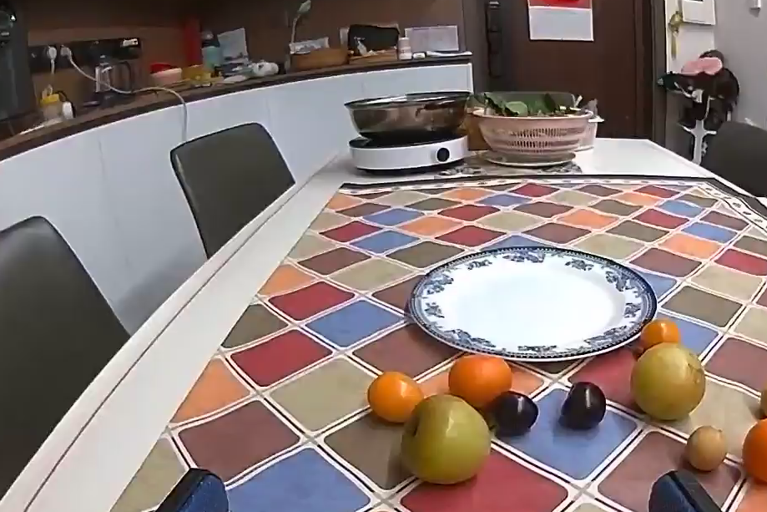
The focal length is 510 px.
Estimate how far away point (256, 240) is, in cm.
70.3
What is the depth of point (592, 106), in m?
1.170
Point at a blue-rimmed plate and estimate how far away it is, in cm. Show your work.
Location: (507, 301)
Edge pixels: (410, 297), (655, 309)
Size in the image = √((655 - 410)² + (309 - 297)²) = 245 px
True size ≈ 21.9 cm
Depth = focal length × true size / size in the image = 510 × 21.9 / 245 = 45.6 cm
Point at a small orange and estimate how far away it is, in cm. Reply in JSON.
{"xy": [395, 392], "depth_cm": 32.4}
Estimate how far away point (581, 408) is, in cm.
30.4
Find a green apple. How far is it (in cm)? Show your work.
Location: (446, 437)
Edge pixels: (422, 479), (468, 404)
Size in the image = √((468 - 422)² + (479 - 404)²) = 88 px
True size ≈ 4.7 cm
Depth = focal length × true size / size in the image = 510 × 4.7 / 88 = 27.2 cm
